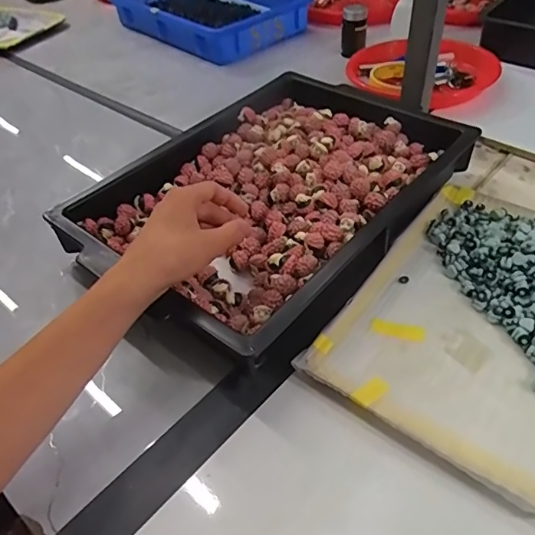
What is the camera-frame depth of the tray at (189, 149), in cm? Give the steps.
Edge pixels: (155, 316), (477, 129)
Physical size across the line of sight ≈ 39.5 cm
Size in the image = √((477 − 155)² + (316 − 129)²) = 372 px
Focal length ≈ 500 px
Depth = focal length × physical size ÷ size in the image = 500 × 39.5 ÷ 372 = 53.1 cm
